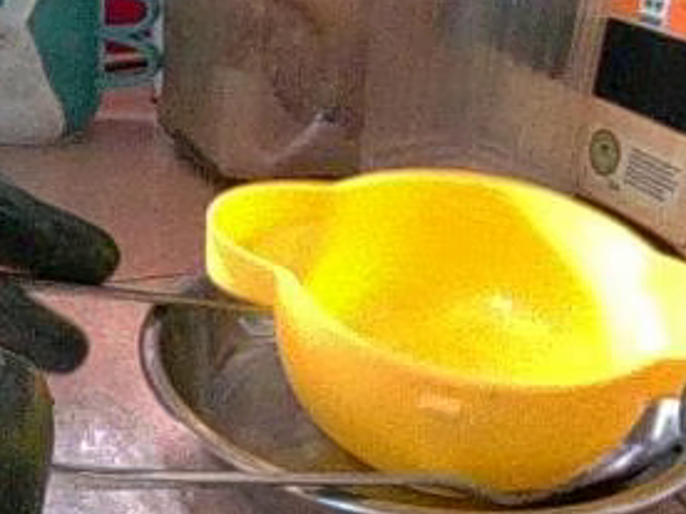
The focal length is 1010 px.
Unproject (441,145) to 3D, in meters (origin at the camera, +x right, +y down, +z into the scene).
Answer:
(0.041, -0.047, 0.433)

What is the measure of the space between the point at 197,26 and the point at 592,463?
0.934 feet

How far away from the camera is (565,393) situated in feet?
0.775

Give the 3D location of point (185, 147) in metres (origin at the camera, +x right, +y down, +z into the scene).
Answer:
(-0.078, -0.053, 0.496)

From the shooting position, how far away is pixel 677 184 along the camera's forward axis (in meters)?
0.385

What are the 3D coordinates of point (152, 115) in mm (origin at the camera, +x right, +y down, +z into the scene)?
(-106, -78, 563)

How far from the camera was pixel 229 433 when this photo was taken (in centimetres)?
27.9

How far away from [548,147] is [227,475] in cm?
23.9

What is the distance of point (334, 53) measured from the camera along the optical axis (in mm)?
436

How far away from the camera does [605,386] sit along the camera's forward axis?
0.238 metres

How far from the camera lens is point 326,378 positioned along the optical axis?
0.244 metres

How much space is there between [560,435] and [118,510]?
4.22 inches

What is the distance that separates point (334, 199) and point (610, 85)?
6.42 inches

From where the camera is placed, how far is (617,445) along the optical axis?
257 millimetres

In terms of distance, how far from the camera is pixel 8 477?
0.083 meters

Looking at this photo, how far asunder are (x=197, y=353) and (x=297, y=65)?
18.0 centimetres

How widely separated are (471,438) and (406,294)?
0.082 m

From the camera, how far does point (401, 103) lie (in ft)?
1.452
